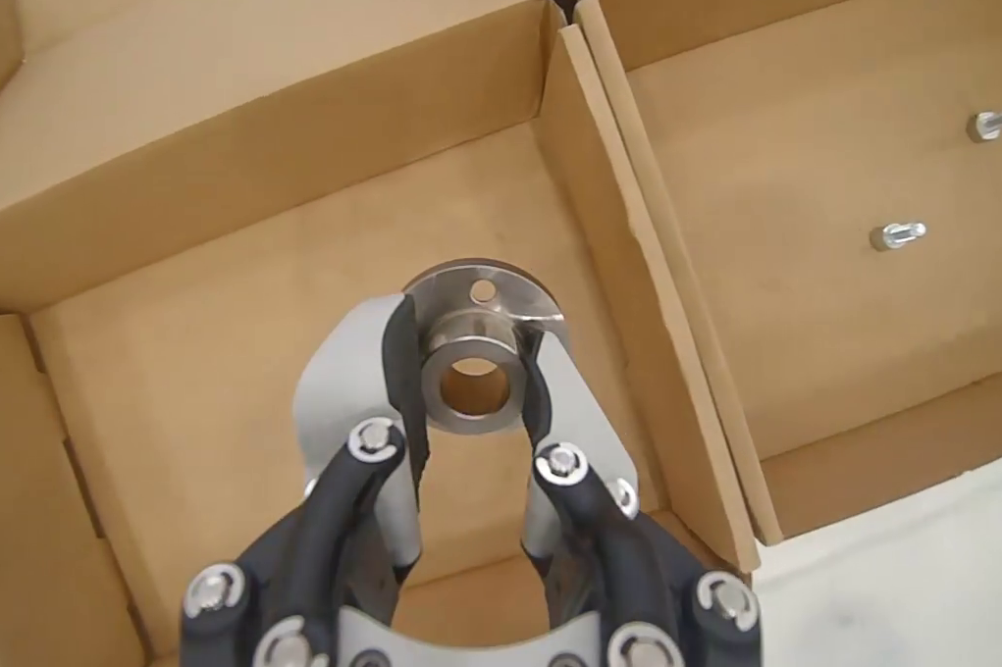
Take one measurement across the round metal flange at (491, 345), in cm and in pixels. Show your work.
True size ≈ 5.0 cm
Edges: (477, 259), (506, 428)
Size in the image = √((506 − 477)² + (428 − 259)²) = 171 px
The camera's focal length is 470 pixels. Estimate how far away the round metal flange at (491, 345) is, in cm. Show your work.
Distance = focal length × true size / size in the image = 470 × 5.0 / 171 = 13.7 cm
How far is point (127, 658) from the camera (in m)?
0.230
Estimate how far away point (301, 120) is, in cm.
18.6
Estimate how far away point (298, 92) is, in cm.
17.4
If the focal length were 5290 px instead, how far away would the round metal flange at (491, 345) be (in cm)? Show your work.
Distance = focal length × true size / size in the image = 5290 × 5.0 / 171 = 154.7 cm
